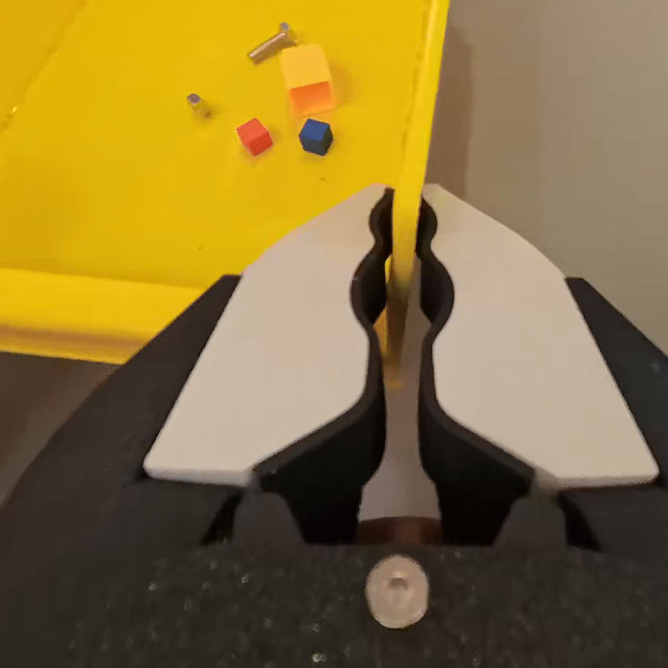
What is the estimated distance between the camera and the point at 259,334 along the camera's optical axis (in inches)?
3.38

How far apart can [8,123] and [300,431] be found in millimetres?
247

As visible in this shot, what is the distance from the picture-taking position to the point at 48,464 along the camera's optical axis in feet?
0.241

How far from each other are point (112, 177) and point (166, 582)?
0.686ft

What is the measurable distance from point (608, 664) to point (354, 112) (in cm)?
21.6

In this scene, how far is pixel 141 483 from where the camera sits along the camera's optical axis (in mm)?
71

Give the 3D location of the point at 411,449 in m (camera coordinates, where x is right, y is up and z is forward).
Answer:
(0.030, -0.039, 0.199)

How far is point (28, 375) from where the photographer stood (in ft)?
0.818

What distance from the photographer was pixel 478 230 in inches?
3.99

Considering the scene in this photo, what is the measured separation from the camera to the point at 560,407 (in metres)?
0.071

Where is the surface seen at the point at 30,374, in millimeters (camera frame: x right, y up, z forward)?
(-126, -12, 250)

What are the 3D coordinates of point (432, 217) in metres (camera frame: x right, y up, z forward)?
(0.021, 0.025, 0.106)

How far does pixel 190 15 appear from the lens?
0.256 meters

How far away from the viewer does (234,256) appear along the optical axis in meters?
0.209

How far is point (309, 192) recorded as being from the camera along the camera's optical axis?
0.697 feet
